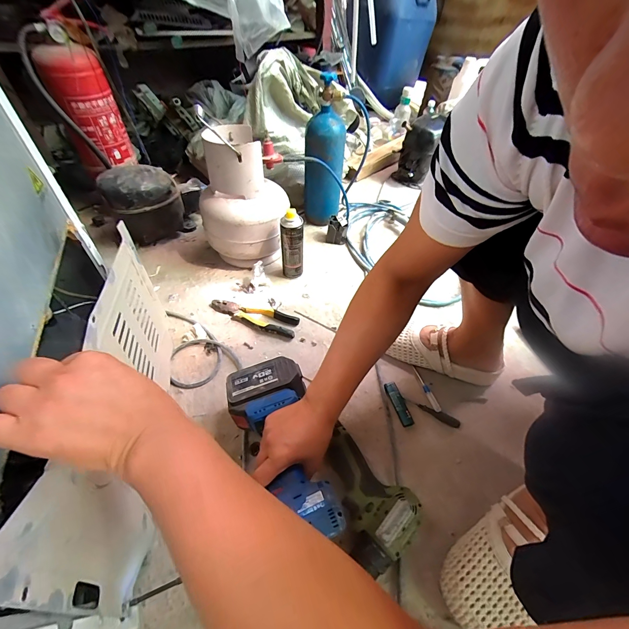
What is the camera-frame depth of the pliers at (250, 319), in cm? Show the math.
Edge pixels: (209, 305), (293, 331)
Actual size across the view ~ 19.4 cm
Size in pixels = sqrt((293 - 209)**2 + (331 - 305)**2) = 88 px
Focal length ~ 300 px
Distance = focal length * actual size / size in pixels = 300 * 19.4 / 88 = 66.1 cm
